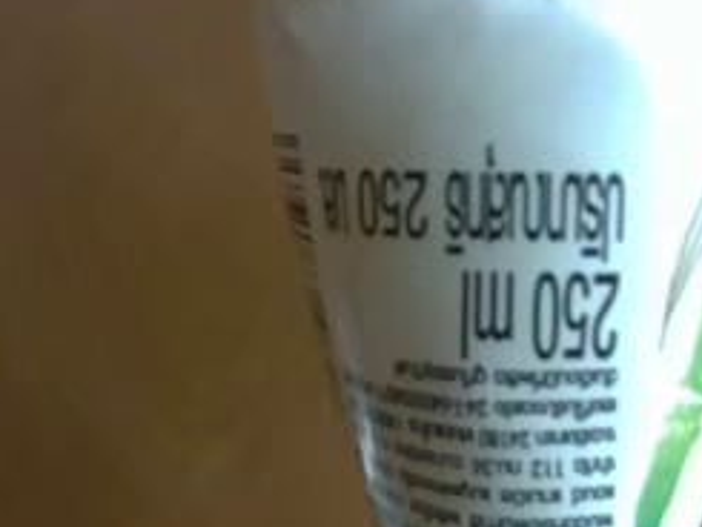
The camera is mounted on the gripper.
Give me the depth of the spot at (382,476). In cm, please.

Approximately 6.8 cm.

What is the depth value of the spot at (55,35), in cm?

25.9 cm.

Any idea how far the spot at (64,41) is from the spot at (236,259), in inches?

Looks like 2.8 in.

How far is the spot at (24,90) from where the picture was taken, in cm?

About 26.6 cm.

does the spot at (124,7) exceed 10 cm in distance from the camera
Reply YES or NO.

YES.

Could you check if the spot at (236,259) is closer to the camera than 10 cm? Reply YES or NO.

NO.

